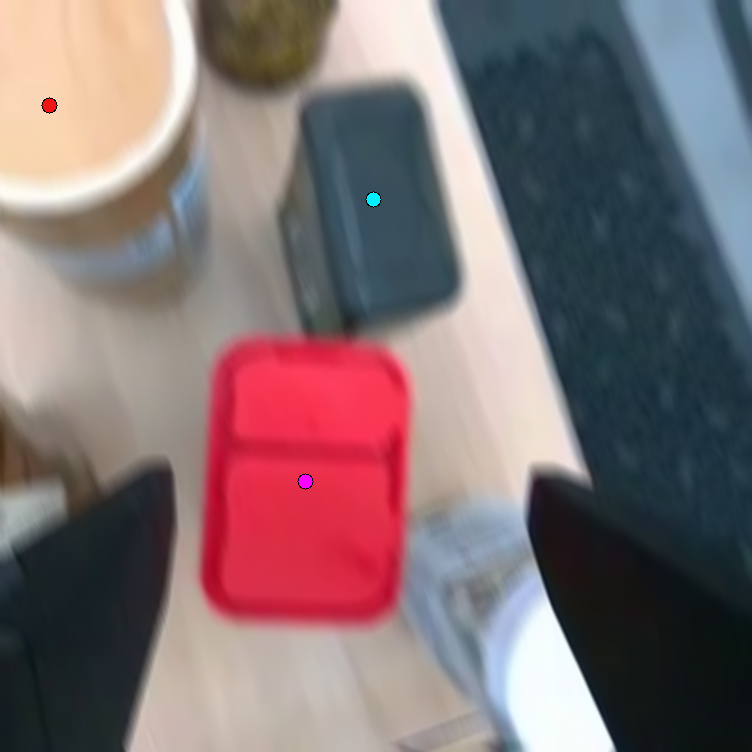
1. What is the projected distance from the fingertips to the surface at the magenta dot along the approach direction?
0.024 meters.
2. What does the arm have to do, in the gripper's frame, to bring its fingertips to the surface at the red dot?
Left by 0.057 meters; up by 0.060 meters; forward by 0.042 meters.
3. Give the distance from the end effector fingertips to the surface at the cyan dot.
0.082 meters.
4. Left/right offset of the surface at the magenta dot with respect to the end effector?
Left by 0.008 meters.
